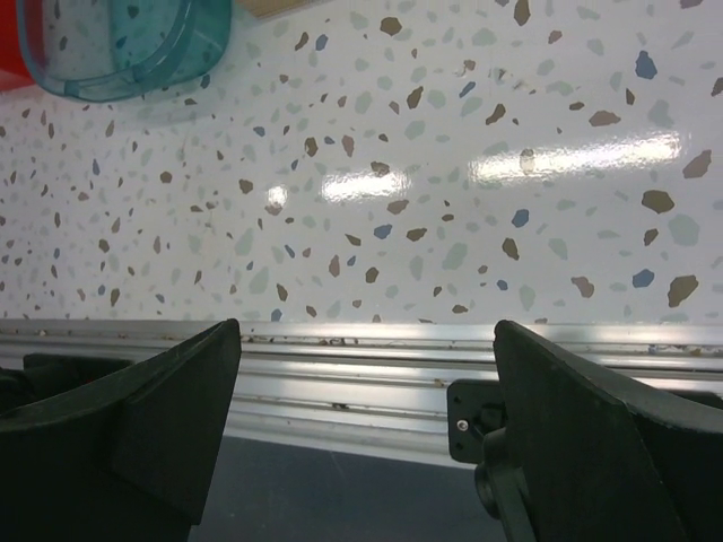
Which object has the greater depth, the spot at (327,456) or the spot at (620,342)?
spot at (327,456)

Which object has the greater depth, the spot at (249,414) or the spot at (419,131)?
spot at (249,414)

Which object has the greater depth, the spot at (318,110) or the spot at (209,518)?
spot at (209,518)

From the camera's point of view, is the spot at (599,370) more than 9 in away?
No

